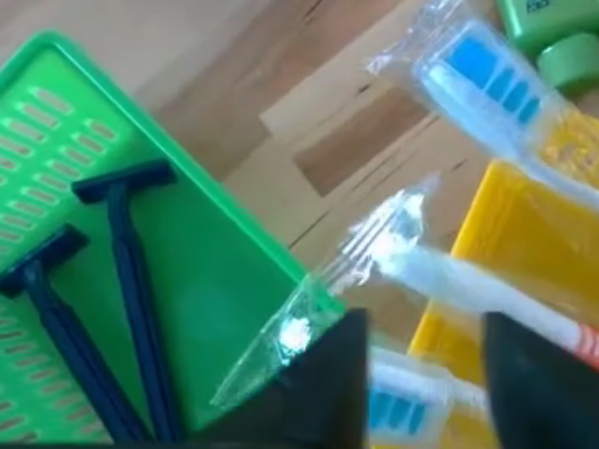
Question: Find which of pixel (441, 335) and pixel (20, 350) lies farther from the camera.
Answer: Pixel (20, 350).

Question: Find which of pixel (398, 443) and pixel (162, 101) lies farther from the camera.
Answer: Pixel (162, 101).

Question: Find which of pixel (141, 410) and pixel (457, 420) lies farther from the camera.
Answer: Pixel (141, 410).

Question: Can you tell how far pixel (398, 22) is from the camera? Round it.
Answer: Roughly 22 centimeters from the viewpoint.

